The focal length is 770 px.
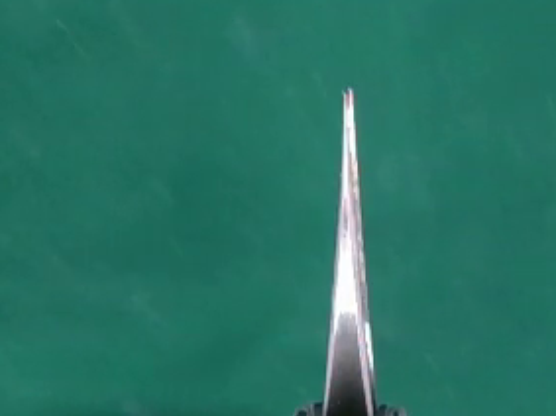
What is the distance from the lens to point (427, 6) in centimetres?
20.0

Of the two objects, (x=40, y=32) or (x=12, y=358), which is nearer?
(x=40, y=32)

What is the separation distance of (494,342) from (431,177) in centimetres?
5.6

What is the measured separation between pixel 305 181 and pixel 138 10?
0.194ft

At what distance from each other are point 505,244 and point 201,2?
10.5 cm

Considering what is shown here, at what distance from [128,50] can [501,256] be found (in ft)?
0.379

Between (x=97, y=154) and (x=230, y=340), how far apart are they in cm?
6.3

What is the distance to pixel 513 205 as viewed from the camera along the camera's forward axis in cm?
21.5

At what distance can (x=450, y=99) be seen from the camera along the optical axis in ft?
0.678

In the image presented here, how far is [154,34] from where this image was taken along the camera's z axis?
0.203 m

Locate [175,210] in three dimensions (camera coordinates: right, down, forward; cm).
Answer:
(-2.7, 0.1, 21.5)

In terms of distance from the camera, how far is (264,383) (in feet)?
0.753

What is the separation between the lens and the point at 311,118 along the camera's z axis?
8.20 inches

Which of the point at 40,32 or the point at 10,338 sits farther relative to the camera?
the point at 10,338

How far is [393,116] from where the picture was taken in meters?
0.208

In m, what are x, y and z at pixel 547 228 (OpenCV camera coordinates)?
(0.079, 0.006, 0.216)

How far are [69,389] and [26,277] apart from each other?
0.036 metres

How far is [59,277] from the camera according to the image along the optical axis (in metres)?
0.220

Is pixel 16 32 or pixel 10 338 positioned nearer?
pixel 16 32

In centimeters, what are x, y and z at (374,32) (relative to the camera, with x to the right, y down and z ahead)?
(2.5, -4.5, 20.2)

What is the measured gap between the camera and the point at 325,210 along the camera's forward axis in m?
0.215
